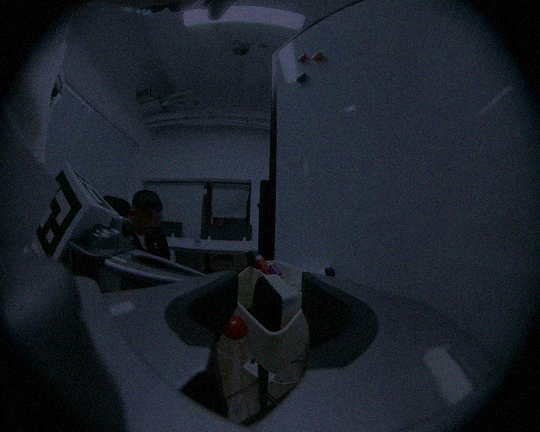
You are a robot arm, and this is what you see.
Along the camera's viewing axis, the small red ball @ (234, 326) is 12 cm out.
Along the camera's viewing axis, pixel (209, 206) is 217 cm out.
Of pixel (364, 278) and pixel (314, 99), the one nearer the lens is pixel (364, 278).
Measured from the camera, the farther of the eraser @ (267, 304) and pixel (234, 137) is pixel (234, 137).
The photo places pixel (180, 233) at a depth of 181 cm.
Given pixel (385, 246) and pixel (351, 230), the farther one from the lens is pixel (351, 230).
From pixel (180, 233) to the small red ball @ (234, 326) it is 222 cm.
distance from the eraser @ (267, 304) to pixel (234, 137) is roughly 253 cm
